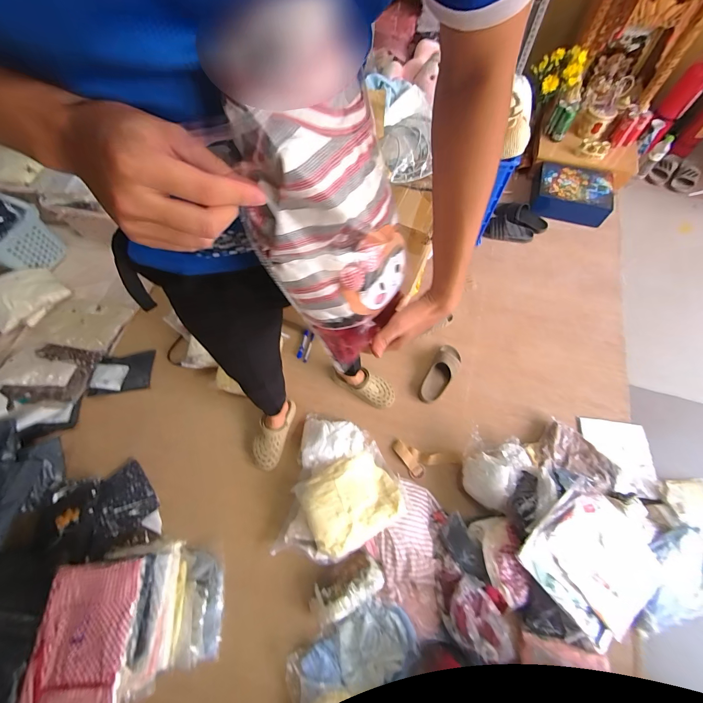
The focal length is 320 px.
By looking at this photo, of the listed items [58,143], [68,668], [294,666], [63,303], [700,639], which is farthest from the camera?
[63,303]

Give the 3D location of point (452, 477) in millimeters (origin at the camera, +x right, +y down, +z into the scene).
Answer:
(351, 437, 1119)

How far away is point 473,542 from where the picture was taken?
3.189 ft

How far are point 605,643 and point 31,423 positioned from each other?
1896mm

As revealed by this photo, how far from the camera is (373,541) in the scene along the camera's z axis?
1.006 metres

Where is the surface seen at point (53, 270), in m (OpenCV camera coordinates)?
(-1.386, -0.377, 1.495)

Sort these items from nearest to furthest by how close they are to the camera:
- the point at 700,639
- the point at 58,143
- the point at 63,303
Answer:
1. the point at 58,143
2. the point at 700,639
3. the point at 63,303

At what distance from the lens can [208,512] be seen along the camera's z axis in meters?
1.085

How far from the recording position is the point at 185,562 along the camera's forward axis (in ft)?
3.166

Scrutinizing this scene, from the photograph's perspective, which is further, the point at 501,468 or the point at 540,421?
the point at 540,421

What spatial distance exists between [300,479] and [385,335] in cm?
86.5

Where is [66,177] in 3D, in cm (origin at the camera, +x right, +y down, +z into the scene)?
(-118.8, -72.3, 134.0)

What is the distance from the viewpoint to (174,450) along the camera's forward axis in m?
1.190

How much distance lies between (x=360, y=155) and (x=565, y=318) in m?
1.401

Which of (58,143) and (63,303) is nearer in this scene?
(58,143)

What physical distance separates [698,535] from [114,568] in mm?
1602

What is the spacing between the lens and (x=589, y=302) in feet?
4.591

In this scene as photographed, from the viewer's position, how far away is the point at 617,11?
1.361 metres

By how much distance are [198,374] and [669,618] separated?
5.440 feet

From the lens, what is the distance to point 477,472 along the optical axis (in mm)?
1034

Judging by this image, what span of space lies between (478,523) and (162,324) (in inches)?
56.52

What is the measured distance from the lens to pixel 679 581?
899 millimetres
